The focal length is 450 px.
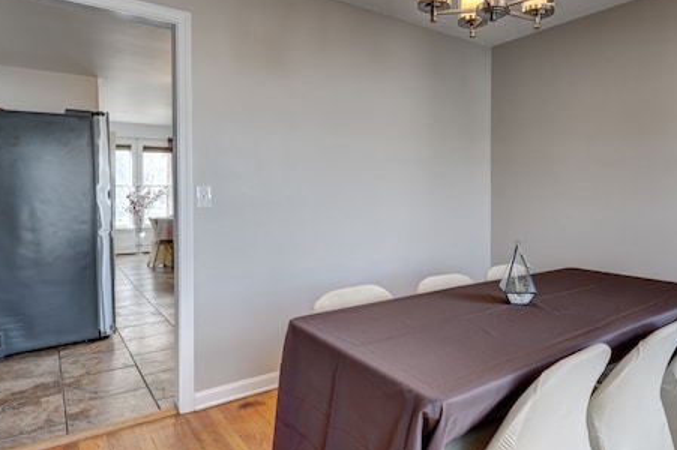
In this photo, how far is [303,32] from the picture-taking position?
9.09 ft

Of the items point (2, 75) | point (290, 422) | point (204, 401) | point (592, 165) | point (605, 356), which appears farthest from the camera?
point (2, 75)

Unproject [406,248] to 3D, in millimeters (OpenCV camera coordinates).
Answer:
(521, 171, 3353)

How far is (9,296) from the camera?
3.39m

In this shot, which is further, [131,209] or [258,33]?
[131,209]

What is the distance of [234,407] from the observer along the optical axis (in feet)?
8.52

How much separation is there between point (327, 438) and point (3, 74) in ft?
15.8

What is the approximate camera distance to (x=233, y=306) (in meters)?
2.65

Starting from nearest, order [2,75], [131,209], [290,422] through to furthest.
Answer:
[290,422] < [2,75] < [131,209]

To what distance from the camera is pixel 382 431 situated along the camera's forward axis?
1.14 meters

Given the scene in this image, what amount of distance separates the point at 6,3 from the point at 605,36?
3994 mm

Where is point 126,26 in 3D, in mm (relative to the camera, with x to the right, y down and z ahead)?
(-1539, -1465, 3331)

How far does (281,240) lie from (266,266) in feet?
0.58

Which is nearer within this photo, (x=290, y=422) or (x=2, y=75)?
(x=290, y=422)

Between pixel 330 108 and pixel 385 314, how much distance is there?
1664 mm

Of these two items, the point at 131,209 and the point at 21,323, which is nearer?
the point at 21,323

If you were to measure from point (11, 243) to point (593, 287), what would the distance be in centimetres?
378

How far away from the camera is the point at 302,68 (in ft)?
9.12

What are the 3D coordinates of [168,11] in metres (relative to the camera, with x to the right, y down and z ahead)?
(-0.87, -1.12, 2.34)

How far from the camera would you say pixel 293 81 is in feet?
9.04

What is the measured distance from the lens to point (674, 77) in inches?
101

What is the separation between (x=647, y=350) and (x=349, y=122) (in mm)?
2202

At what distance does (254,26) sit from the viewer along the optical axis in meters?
2.60
